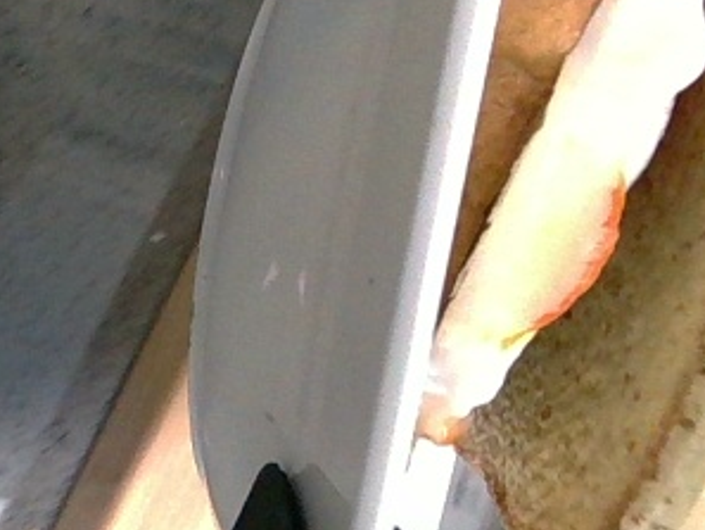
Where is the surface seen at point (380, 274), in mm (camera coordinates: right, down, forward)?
(2, 1, 78)

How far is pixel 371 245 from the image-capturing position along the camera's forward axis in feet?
0.27

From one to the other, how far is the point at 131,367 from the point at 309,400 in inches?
6.61

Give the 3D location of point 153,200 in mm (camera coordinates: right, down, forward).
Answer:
(-51, -16, 238)

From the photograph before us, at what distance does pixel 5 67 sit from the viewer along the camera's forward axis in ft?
0.57

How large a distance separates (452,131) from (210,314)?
0.201 feet

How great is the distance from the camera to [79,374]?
9.01 inches

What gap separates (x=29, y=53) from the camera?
0.18 m

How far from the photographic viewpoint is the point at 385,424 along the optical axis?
75mm

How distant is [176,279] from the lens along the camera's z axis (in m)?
0.26

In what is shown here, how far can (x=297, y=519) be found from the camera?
8.7 centimetres

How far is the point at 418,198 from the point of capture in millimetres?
74

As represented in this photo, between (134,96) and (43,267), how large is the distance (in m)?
0.04

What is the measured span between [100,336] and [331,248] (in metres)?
0.15

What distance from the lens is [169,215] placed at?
9.77 inches

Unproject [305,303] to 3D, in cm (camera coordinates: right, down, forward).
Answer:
(-0.5, 0.4, 9.6)

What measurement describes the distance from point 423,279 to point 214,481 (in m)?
0.06
